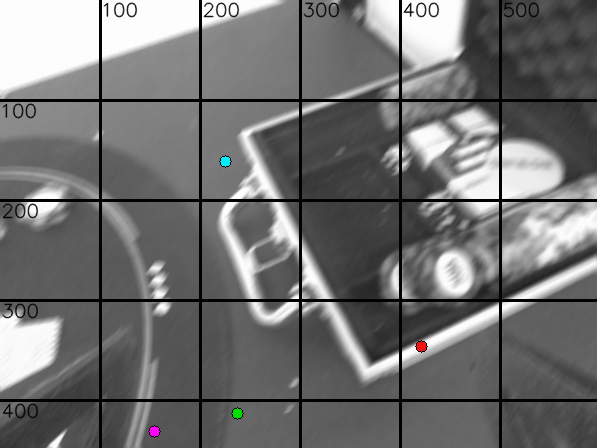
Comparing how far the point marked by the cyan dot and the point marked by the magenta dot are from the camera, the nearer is the point marked by the magenta dot.
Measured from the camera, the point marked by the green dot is 8.2 inches away.
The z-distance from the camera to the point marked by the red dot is 7.4 inches.
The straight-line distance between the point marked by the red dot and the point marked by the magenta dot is 6.1 inches.
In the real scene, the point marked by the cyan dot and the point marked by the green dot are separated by 7.9 inches, point to point.
